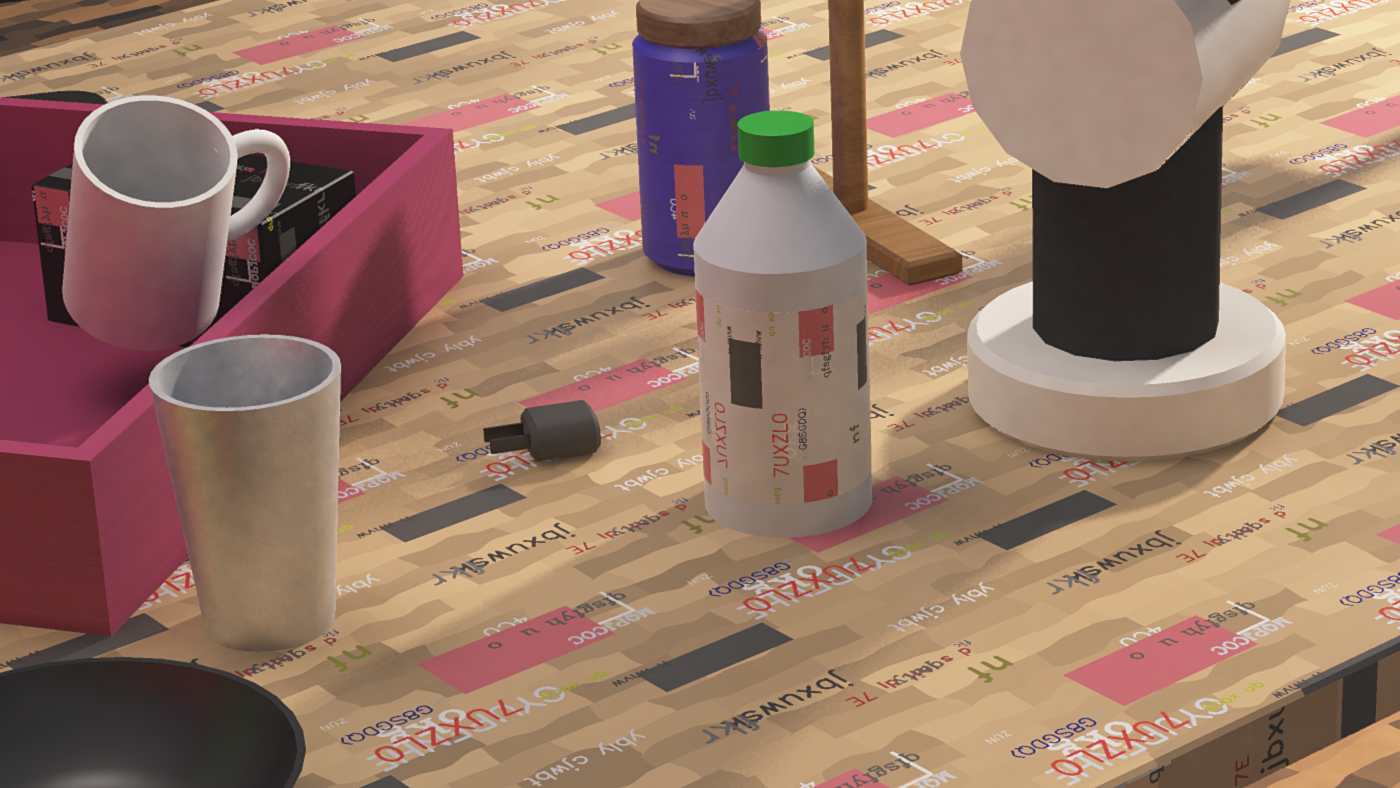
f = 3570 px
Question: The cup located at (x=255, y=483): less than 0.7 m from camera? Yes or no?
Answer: no

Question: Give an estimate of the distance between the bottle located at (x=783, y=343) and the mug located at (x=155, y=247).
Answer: around 0.28 m

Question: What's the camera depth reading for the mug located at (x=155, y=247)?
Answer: around 1.51 m

